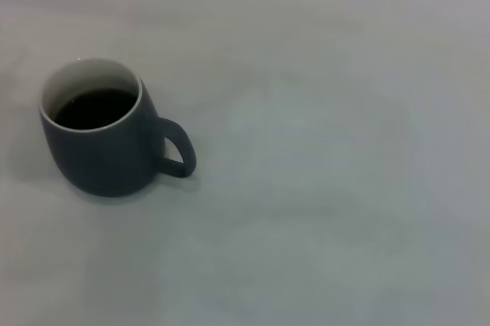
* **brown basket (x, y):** not visible
* **cup position in the image:** column 106, row 136
